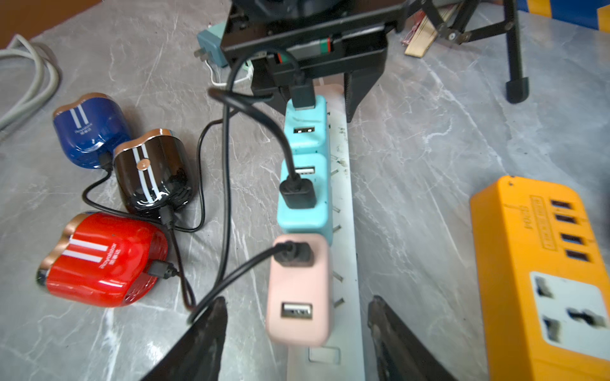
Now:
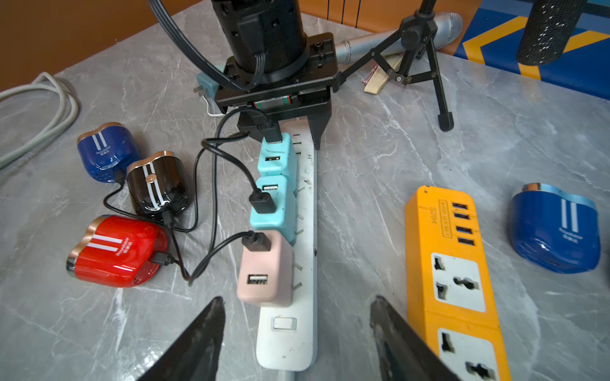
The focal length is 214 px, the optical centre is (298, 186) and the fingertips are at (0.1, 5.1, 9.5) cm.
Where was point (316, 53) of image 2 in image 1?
out of view
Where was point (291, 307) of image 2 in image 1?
[332, 334]
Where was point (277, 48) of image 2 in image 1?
out of view
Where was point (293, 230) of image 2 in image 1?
[331, 227]
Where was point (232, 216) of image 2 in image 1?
[247, 212]
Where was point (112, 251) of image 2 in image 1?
[95, 261]
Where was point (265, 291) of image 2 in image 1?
[310, 331]
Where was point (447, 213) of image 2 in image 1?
[545, 215]
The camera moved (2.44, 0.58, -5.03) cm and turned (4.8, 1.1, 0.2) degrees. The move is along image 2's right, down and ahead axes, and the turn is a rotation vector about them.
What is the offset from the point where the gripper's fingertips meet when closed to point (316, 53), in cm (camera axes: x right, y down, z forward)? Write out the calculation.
Match in image 1: out of view, so can't triangulate
Depth by eye ≈ 17.5 cm
Right of the camera ≈ 1.5 cm
Down from the camera ≈ -10.2 cm
From the fingertips = (right, down, depth) − fingertips = (1.5, -10.2, 17.5) − (0.1, 5.1, 9.5) = (1.4, -15.3, 8.0) cm
Is that point where the fingertips would close? no
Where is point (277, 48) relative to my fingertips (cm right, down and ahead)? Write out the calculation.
Match in image 1: out of view, so can't triangulate
Depth by eye ≈ 14.7 cm
Right of the camera ≈ -1.4 cm
Down from the camera ≈ -8.8 cm
From the fingertips = (right, down, depth) − fingertips = (-1.4, -8.8, 14.7) − (0.1, 5.1, 9.5) = (-1.5, -13.9, 5.2) cm
Is that point where the fingertips would close? no
